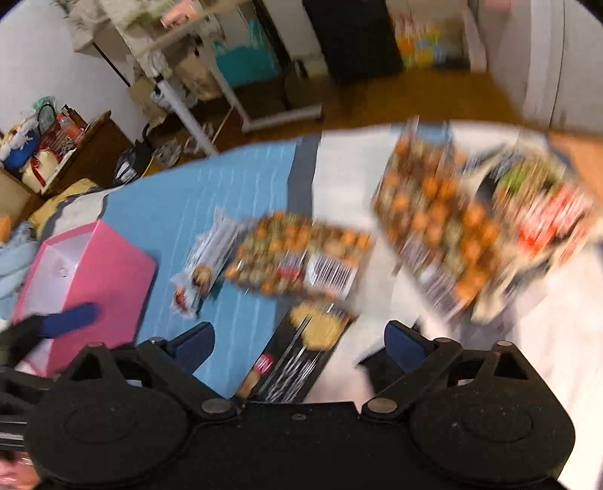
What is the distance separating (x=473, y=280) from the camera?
16.6 cm

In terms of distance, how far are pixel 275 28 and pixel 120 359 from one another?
1.557m

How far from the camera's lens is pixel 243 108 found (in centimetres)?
120.7

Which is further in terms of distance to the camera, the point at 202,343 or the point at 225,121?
the point at 225,121

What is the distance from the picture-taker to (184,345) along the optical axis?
0.098 meters

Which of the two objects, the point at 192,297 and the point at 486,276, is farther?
the point at 192,297

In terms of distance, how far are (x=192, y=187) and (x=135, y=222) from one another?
13.4cm

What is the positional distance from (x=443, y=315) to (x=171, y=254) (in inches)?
13.16

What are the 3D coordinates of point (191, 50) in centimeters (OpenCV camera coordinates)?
(-54.5, -107.7, 105.1)

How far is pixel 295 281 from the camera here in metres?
0.242

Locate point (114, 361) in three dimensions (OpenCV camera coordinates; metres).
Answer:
(-0.054, 0.029, 0.066)

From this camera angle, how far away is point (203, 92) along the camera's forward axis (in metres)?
1.200

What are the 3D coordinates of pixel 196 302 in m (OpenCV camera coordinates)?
(-0.111, 0.045, 0.292)

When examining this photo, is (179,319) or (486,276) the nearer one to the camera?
(486,276)

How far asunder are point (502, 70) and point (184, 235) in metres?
1.406

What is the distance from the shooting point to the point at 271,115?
3.837 feet

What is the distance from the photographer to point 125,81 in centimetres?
124.3

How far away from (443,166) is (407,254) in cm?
7.5

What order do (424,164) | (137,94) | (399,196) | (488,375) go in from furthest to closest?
1. (137,94)
2. (399,196)
3. (424,164)
4. (488,375)

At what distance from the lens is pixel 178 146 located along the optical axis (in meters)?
1.354

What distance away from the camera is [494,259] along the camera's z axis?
152 millimetres

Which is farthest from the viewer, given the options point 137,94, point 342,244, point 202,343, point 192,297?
point 137,94

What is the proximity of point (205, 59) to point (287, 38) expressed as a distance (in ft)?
1.724
